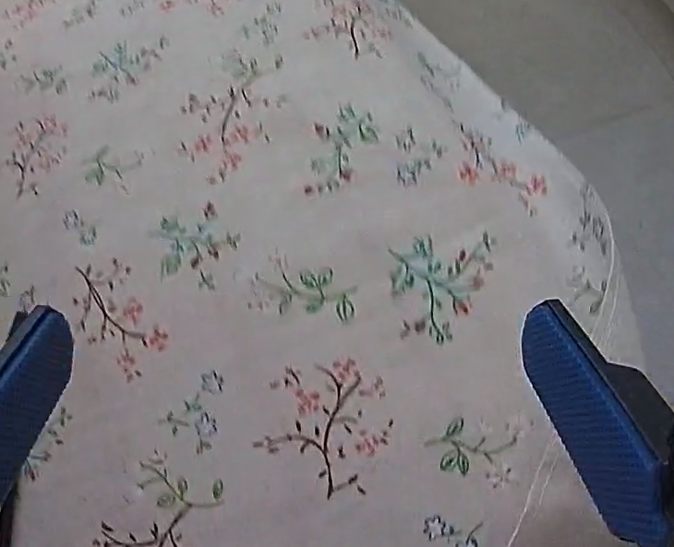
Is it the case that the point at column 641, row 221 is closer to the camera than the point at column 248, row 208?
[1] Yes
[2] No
2
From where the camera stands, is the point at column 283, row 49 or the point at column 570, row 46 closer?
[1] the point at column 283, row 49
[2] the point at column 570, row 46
1
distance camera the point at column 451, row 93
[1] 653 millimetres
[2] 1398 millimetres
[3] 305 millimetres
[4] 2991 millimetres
3
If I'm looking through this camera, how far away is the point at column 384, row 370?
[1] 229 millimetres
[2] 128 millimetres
1
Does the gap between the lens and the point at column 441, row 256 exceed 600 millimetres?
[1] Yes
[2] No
2
